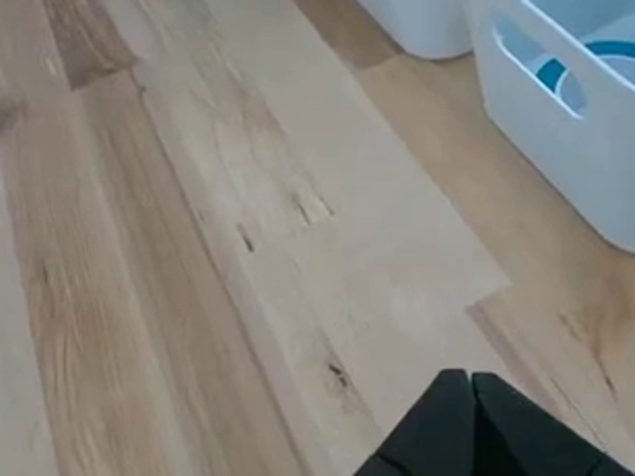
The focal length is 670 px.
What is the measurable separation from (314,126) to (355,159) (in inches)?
1.25

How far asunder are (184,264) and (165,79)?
130 mm

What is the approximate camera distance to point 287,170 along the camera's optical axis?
0.31 metres

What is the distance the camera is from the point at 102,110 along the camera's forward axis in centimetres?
37.0

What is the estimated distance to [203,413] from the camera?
0.24 m

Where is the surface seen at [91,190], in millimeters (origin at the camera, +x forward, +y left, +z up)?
(332, 104, 21)

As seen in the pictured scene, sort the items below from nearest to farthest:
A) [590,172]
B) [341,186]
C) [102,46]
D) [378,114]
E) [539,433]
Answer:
[539,433]
[590,172]
[341,186]
[378,114]
[102,46]

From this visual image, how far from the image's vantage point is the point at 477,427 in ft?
0.26

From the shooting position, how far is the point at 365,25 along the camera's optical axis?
364 millimetres

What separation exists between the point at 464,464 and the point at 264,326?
194mm

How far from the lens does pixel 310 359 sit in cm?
24.5

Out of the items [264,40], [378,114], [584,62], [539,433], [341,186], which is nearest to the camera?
[539,433]

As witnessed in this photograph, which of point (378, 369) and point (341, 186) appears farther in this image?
point (341, 186)

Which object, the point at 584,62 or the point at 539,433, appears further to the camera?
the point at 584,62

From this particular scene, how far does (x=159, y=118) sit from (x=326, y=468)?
0.21m

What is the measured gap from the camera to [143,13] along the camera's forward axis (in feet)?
1.38

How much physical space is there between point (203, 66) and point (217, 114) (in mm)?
42

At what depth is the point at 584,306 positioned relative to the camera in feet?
0.76

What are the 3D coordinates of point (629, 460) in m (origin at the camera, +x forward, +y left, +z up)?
(0.193, -0.097, -0.069)

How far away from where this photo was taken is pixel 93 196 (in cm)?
32.9

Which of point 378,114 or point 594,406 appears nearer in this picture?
point 594,406

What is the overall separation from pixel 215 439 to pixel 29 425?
73mm

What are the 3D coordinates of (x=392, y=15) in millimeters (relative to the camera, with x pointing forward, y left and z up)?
(327, -37, 106)
